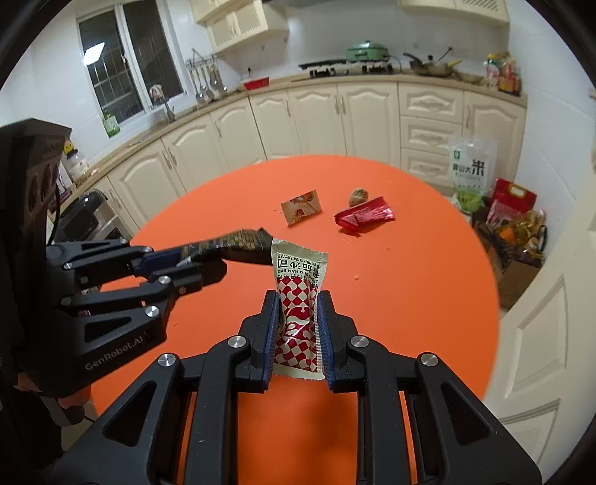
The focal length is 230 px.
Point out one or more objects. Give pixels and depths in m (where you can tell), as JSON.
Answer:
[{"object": "black wrapper", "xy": [238, 243]}, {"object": "small printed packet", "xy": [302, 206], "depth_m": 0.296}, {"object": "red wrapper", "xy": [365, 218], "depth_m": 0.260}, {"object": "red-and-white checked sachet", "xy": [298, 299], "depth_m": 0.119}, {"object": "brown walnut-like ball", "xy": [358, 196], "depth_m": 0.281}]

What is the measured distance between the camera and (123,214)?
1.121 meters

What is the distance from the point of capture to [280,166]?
438 millimetres

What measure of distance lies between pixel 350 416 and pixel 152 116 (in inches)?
86.47

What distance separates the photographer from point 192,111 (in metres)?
1.498

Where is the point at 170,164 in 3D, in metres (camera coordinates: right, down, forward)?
(-0.835, -0.497, 1.312)

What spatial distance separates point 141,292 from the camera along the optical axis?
0.311 ft

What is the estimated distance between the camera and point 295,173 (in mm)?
401

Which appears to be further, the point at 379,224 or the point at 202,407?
the point at 379,224

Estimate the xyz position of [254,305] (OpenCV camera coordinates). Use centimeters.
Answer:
(-4.0, 6.5, 21.5)

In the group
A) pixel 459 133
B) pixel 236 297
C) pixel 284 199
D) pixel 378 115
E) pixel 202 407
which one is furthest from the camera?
pixel 378 115

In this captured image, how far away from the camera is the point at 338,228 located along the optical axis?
27.0 centimetres

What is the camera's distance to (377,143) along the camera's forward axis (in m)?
1.423

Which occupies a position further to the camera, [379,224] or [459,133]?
[459,133]

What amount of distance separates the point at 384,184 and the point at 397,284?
179 mm

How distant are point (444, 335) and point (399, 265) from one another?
8.6 centimetres

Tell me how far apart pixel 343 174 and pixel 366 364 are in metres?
0.337

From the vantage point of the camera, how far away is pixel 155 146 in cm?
118.0
